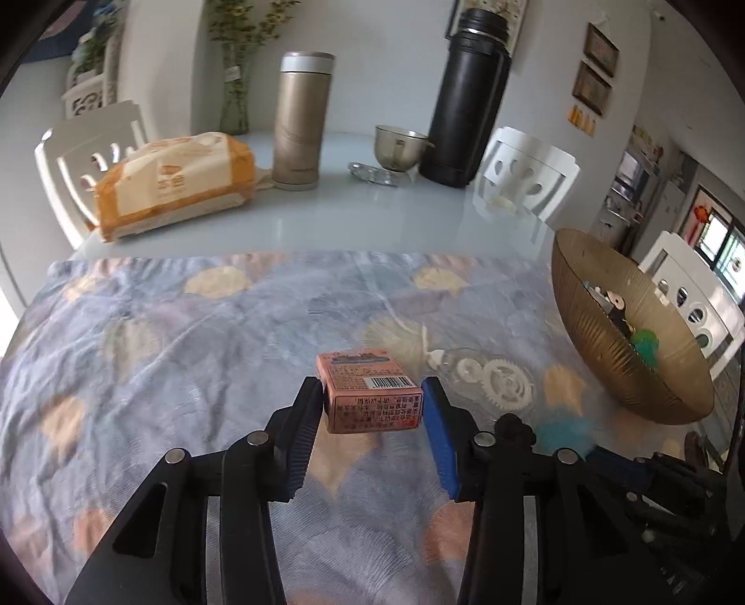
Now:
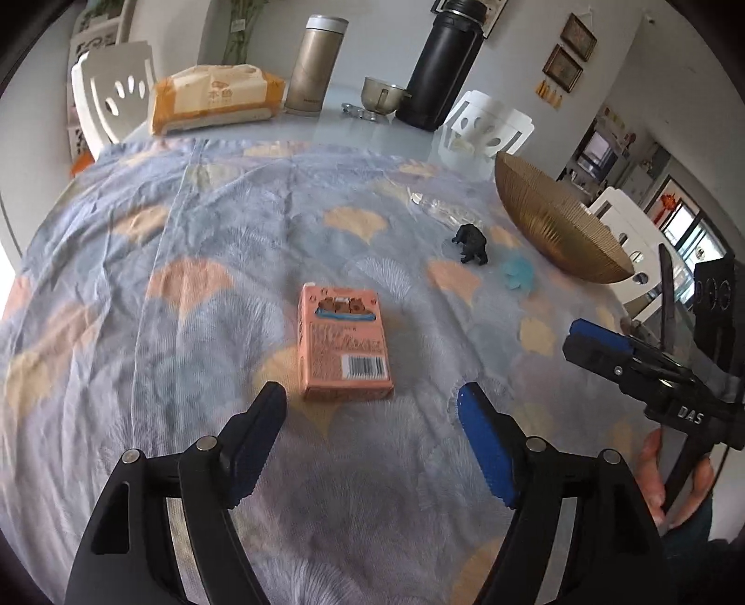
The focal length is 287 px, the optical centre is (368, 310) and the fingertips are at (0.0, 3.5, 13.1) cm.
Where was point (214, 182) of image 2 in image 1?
[133, 361]
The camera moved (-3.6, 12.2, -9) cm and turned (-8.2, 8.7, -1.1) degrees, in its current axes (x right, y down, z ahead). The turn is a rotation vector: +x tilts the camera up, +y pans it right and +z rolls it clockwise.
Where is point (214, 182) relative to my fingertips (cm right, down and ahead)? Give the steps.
Match in image 1: (133, 361)
Lens distortion: too large to triangulate
Estimated depth ≈ 20.4 cm
Right of the camera ≈ -13.4 cm
Down from the camera ≈ -11.1 cm
From the fingertips = (right, down, depth) - fingertips = (-13.4, -11.1, 20.4) - (0.0, 3.5, 13.1) = (-13.4, -14.6, 7.3) cm
Between the fingers? no
